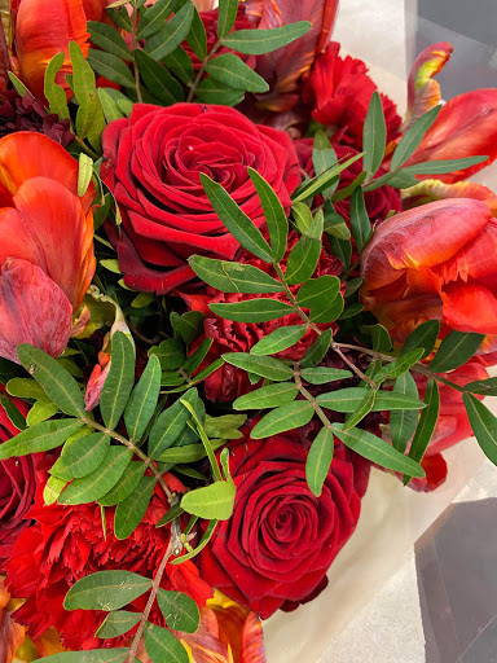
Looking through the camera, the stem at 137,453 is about 0.310 metres away.
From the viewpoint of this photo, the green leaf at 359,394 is 0.307 metres away.
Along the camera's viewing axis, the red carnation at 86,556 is 0.312 metres out.
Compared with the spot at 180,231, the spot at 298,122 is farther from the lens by 0.115 metres.
